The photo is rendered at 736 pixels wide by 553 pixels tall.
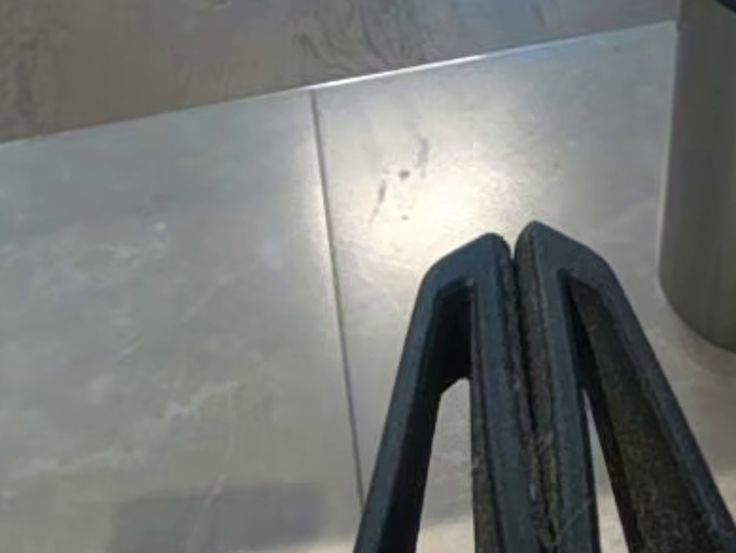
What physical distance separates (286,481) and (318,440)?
42 mm

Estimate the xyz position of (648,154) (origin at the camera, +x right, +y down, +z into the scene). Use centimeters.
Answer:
(25.5, -10.9, 109.8)

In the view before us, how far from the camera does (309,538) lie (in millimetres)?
878

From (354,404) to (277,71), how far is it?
439 mm

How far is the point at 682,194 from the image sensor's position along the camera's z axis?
2.987ft

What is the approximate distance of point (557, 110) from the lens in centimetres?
115.3

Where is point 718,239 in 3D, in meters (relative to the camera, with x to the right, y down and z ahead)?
(0.259, -0.026, 0.886)

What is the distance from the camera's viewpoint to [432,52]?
1244 millimetres

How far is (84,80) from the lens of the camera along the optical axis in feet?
4.243

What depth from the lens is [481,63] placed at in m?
1.218

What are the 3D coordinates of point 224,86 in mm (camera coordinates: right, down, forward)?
(-144, -191, 1254)

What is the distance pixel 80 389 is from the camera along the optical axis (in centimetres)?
100.9

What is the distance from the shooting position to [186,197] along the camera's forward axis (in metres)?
1.150

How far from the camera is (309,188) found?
1.132m
